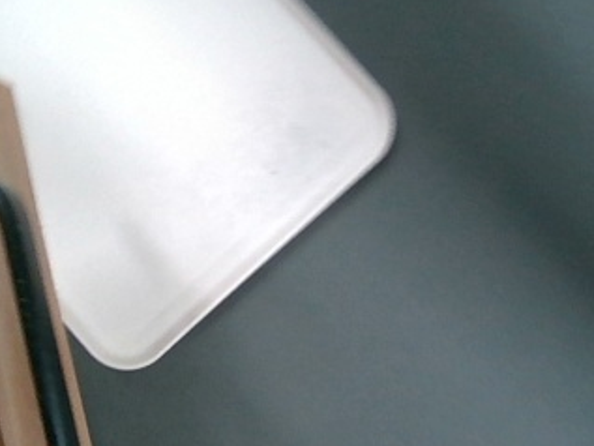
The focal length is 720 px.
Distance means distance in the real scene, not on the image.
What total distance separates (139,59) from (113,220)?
11.6 cm

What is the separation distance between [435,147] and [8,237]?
0.350 metres

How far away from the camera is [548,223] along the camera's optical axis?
1.611 feet

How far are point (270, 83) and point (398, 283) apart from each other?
0.166m

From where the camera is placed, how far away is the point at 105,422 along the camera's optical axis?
518mm

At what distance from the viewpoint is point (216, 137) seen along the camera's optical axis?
51.0 centimetres

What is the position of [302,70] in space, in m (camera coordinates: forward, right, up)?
(0.505, 0.004, 0.107)

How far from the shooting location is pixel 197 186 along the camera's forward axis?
511 mm

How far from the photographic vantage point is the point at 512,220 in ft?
1.618

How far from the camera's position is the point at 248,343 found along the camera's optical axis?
50.9cm

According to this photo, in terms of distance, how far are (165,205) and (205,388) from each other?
13.3 cm

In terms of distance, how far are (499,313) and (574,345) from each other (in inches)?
2.16

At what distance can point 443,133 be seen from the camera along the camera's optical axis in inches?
19.57

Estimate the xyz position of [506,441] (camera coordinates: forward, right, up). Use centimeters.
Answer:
(49.4, 14.4, -15.0)

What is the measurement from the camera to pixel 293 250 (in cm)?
50.6

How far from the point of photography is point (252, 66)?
1.665 feet

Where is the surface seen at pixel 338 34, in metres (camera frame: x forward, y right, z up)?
(0.503, 0.029, 0.131)

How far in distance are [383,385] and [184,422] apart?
0.143 m
